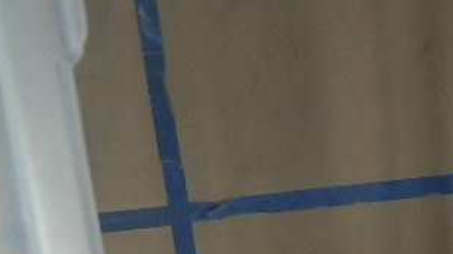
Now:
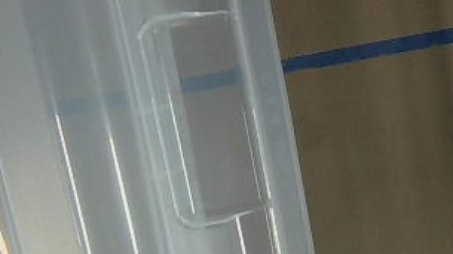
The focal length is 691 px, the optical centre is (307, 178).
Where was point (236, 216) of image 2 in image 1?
out of view
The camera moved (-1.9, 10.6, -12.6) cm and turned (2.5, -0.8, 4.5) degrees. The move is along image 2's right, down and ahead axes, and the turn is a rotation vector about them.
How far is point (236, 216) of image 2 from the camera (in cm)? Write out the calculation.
In image 1: out of view, so can't triangulate
Estimated depth ≈ 36.1 cm
